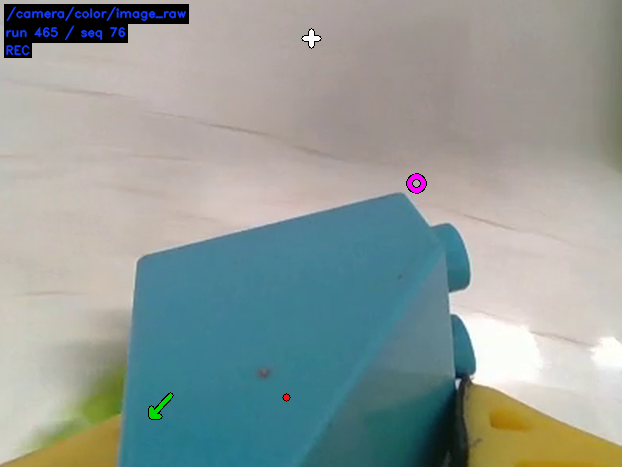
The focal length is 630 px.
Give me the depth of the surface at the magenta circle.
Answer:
15.8 centimetres
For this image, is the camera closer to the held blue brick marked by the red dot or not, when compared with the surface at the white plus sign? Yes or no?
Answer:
yes
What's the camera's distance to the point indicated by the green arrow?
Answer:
6.4 centimetres
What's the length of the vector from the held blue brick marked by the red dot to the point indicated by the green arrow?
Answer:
1.4 centimetres
